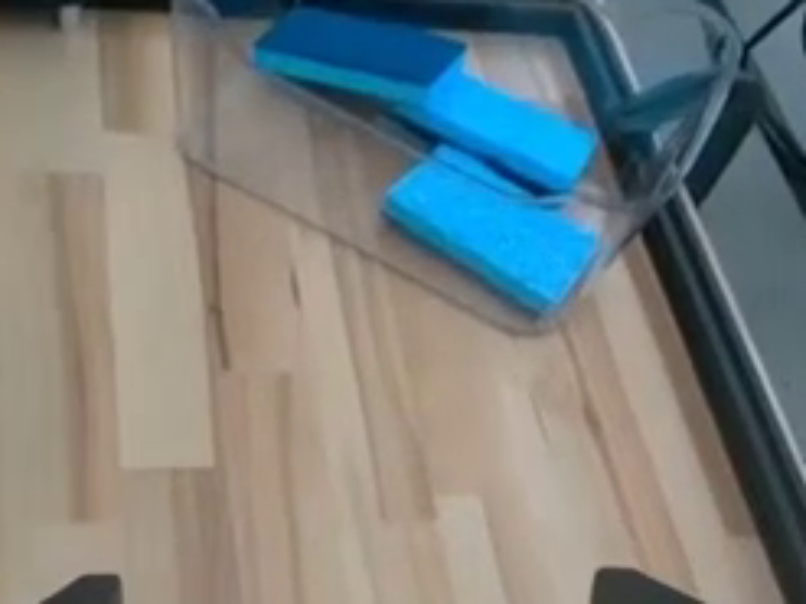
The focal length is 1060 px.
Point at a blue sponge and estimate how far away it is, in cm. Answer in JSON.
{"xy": [474, 220], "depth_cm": 54.5}
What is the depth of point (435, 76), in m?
0.572
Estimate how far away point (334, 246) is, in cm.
54.6
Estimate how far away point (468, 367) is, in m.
0.518
